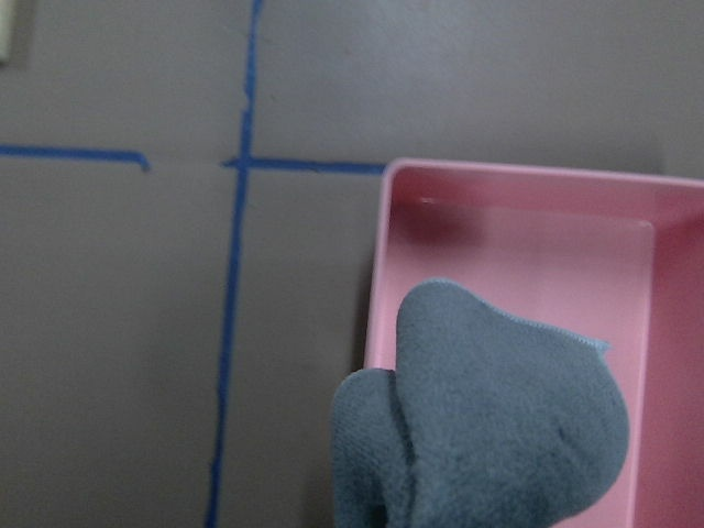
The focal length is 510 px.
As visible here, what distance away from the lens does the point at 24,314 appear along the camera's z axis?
0.429 m

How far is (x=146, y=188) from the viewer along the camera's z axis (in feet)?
1.414

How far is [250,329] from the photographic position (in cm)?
42.5

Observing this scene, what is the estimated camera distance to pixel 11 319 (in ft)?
1.406

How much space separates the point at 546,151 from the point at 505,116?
4.6cm

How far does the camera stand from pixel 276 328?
1.395ft

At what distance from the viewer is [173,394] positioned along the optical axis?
42.4cm

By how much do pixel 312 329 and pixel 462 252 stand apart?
14.1cm

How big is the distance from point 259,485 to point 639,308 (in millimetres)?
349

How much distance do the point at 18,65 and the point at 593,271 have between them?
1.709ft

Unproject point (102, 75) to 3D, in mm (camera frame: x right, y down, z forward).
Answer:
(-215, -160, 436)

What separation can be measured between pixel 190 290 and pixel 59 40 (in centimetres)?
24.6

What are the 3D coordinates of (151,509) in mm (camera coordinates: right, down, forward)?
(-168, 206, 421)

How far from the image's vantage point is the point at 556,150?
431mm

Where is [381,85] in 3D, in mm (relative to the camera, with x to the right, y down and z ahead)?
(24, -151, 434)

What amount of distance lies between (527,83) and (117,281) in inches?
15.21

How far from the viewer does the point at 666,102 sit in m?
0.432

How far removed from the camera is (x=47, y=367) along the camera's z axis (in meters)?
0.427
